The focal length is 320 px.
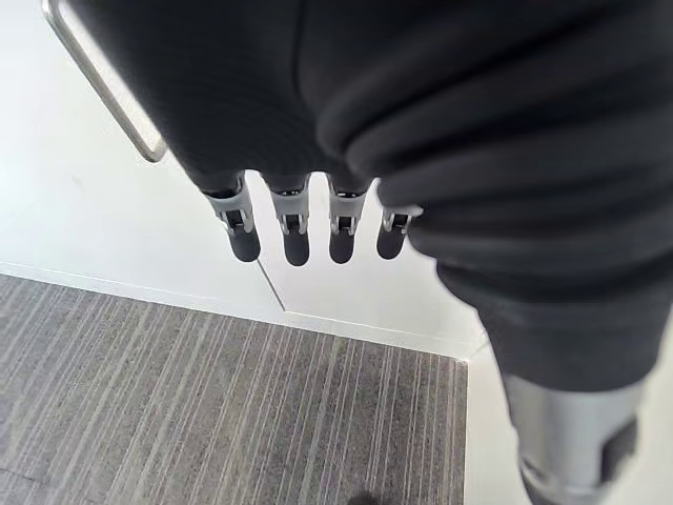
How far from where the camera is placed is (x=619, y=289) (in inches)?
2.43

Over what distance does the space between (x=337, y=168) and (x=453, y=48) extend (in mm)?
45

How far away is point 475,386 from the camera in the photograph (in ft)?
1.963

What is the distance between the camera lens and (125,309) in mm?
757

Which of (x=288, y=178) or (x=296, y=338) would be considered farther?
(x=296, y=338)

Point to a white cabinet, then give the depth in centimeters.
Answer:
(106,237), 53.6 centimeters

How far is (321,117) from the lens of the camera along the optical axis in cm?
6.5

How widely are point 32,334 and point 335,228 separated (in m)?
0.947

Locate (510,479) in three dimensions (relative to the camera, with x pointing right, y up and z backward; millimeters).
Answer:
(216, -287, -420)

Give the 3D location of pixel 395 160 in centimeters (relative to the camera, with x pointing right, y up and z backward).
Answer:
(1.0, 2.1, -6.5)

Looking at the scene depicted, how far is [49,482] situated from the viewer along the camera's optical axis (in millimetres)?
598

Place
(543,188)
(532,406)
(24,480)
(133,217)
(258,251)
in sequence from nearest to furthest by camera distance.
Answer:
1. (543,188)
2. (532,406)
3. (258,251)
4. (133,217)
5. (24,480)

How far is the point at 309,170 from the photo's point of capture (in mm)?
89

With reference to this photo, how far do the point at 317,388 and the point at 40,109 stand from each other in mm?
588

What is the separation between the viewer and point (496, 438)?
1.569 ft

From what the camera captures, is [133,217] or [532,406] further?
[133,217]

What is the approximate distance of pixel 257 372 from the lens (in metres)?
0.672

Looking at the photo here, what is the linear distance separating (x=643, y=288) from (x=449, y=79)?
5.4 centimetres
